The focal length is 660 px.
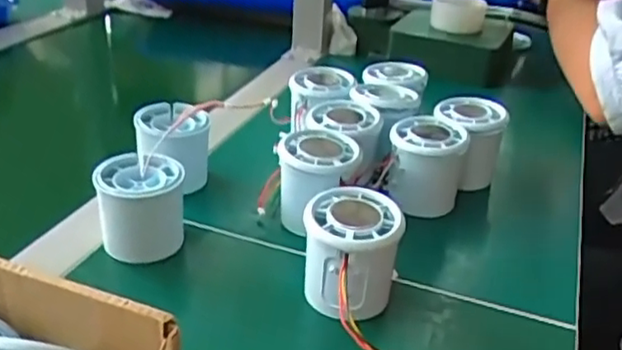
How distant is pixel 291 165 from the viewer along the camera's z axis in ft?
1.426

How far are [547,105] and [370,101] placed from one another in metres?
0.277

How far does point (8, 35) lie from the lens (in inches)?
35.24

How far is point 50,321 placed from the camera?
0.970 feet

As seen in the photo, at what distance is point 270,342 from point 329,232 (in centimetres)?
7.5

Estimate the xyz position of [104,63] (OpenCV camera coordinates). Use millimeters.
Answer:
(-296, -160, 944)

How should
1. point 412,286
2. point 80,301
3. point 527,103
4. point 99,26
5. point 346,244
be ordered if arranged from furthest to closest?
point 99,26 → point 527,103 → point 412,286 → point 346,244 → point 80,301

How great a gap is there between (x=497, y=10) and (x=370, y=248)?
0.557 meters

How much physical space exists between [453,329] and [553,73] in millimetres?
594

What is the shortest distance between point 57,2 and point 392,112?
593 millimetres

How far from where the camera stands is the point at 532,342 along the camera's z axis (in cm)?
38.5

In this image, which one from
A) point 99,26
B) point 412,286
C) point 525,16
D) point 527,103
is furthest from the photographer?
point 99,26

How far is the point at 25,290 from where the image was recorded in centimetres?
29.1

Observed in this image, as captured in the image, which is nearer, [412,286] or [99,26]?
[412,286]

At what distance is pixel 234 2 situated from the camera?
0.886 m

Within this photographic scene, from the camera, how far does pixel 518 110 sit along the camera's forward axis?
27.23 inches

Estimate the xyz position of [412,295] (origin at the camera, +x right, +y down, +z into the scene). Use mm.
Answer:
(64, 75, 413)

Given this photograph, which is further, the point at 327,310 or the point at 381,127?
the point at 381,127

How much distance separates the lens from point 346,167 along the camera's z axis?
430 millimetres

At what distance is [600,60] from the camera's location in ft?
1.925

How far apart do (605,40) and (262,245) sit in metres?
0.354

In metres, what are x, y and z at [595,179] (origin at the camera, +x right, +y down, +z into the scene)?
(0.341, 0.005, 0.791)

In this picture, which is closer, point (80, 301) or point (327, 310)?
point (80, 301)
